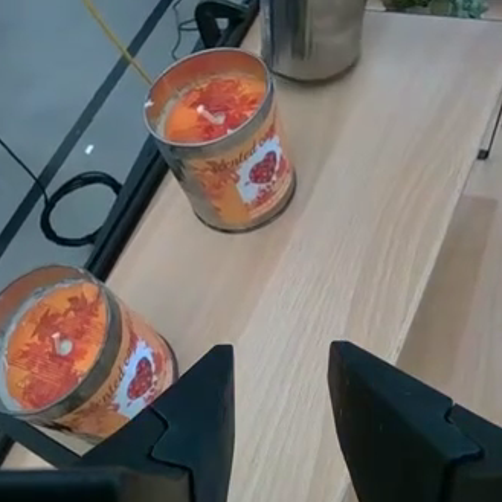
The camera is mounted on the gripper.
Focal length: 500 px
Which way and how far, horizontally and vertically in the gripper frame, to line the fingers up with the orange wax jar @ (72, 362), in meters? 0.088 meters to the left and 0.068 meters down.
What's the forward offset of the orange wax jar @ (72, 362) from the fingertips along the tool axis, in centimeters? Approximately 11.5 centimeters.
